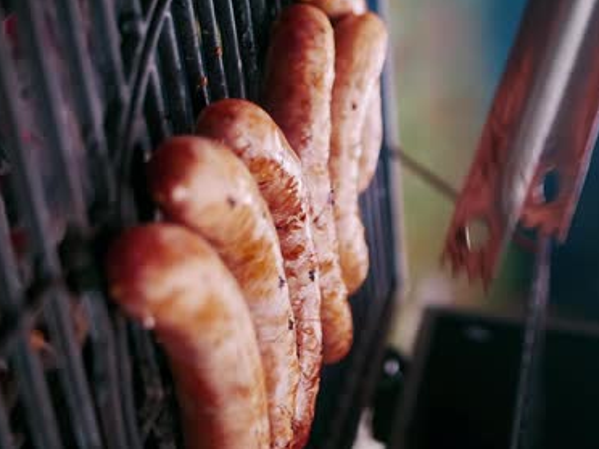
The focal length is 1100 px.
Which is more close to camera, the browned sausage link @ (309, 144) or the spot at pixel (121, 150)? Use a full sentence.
Of the browned sausage link @ (309, 144) and the spot at pixel (121, 150), nearest the camera position is the spot at pixel (121, 150).
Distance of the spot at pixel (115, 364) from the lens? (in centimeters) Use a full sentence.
The z-distance from the camera to the spot at pixel (115, 364) is 34.4 centimeters.
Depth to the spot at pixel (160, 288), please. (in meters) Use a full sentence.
The spot at pixel (160, 288) appears at a camera distance of 0.314 meters.
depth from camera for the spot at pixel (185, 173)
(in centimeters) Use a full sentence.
In this image, the depth of the spot at pixel (185, 173) is roughly 32.4 centimeters.
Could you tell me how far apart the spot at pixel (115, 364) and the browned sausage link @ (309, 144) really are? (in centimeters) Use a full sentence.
The vector from the spot at pixel (115, 364) to the browned sausage link @ (309, 144) has a length of 11.4 centimeters.
